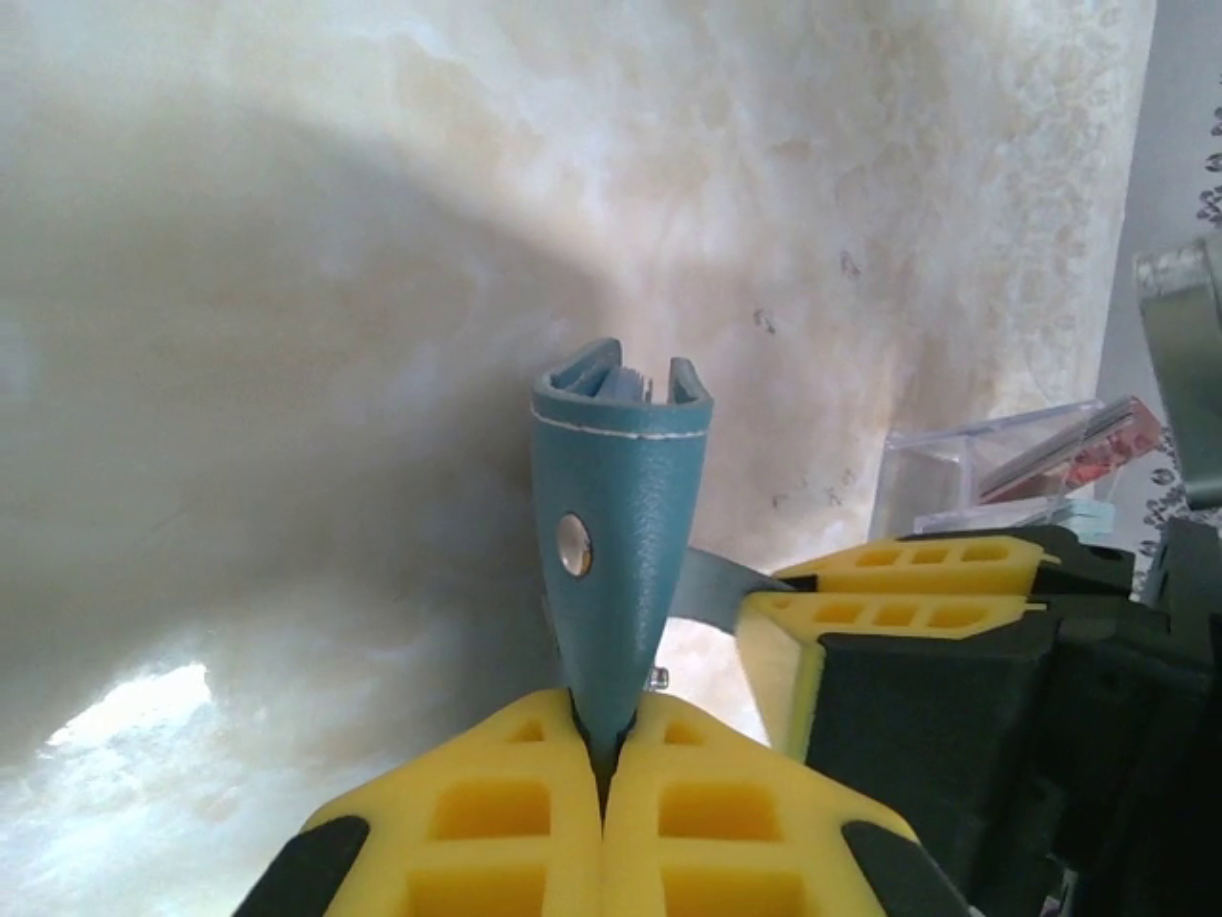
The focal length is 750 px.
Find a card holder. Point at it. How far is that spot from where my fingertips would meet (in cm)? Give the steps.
Where the fingertips would meet: at (604, 739), depth ~ 9.4 cm
Card holder: at (621, 507), depth ~ 8.0 cm
Forward = object depth - fingertip depth = 8.0 - 9.4 = -1.4 cm
Right of the fingertips ~ 0.2 cm
Down from the fingertips ~ -3.0 cm
Distance = sqrt(forward**2 + right**2 + down**2) = sqrt((-1.4)**2 + 0.2**2 + (-3.0)**2) = 3.3 cm
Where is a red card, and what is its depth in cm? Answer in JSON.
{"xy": [1117, 430], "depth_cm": 23.8}
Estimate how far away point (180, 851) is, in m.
0.110
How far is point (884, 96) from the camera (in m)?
0.238
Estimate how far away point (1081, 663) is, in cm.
11.9
